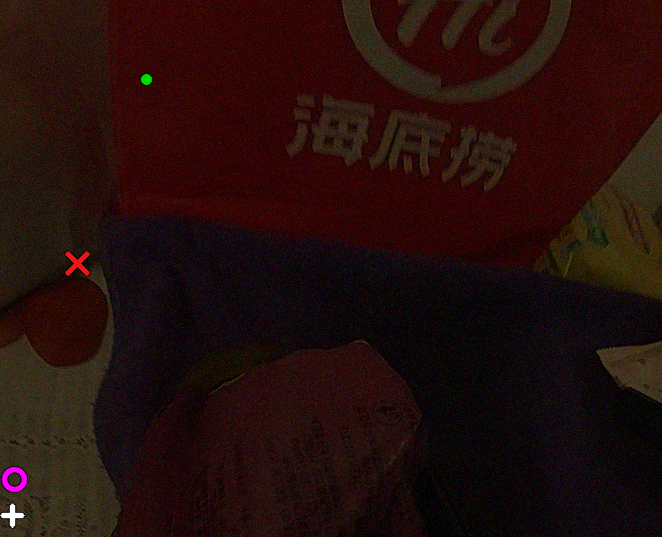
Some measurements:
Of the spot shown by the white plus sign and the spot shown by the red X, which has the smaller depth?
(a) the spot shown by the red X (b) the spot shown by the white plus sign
b
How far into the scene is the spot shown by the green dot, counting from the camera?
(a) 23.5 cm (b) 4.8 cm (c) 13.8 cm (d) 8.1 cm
c
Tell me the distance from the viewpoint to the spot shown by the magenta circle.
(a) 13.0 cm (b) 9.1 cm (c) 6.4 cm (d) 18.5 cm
a
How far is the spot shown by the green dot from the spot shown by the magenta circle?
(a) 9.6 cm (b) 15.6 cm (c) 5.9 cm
b
